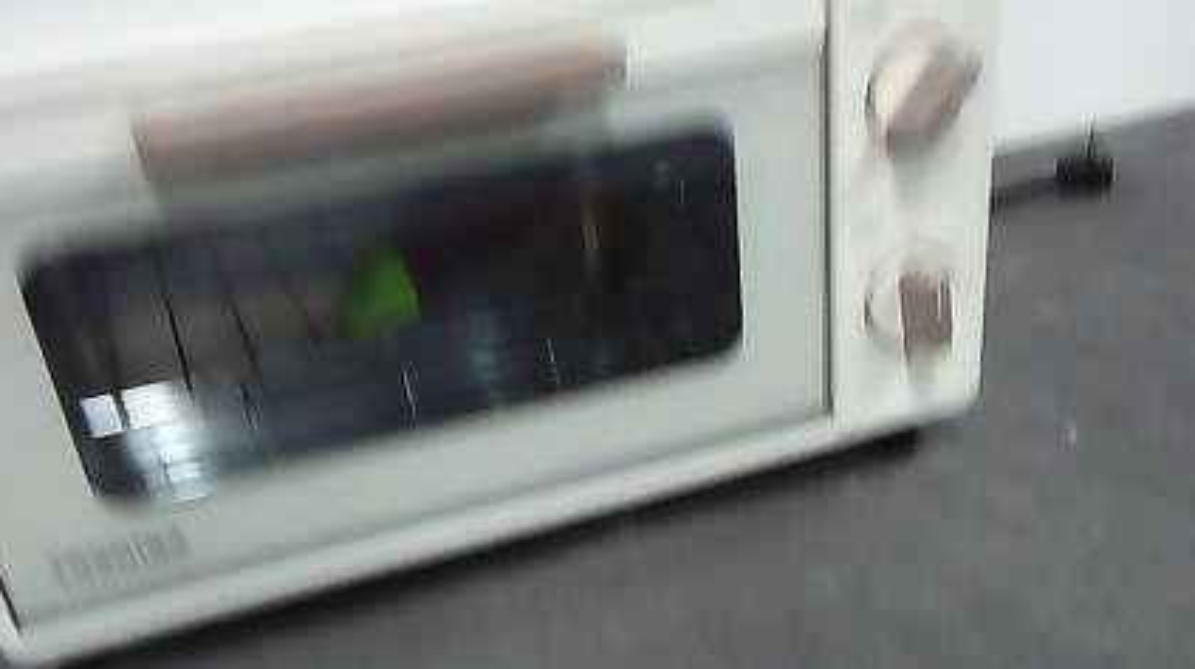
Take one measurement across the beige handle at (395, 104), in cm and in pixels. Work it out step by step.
True size ≈ 13.4 cm
Edge pixels: (139, 151), (622, 63)
Size in the image = sqrt((622 - 139)^2 + (151 - 63)^2) = 491 px
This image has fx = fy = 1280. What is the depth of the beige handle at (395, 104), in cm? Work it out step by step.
Depth = focal length * true size / size in the image = 1280 * 13.4 / 491 = 34.9 cm
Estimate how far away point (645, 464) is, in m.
0.47
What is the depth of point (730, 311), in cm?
44.8
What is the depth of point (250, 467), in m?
0.41
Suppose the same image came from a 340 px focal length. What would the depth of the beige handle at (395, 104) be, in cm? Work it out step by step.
Depth = focal length * true size / size in the image = 340 * 13.4 / 491 = 9.3 cm
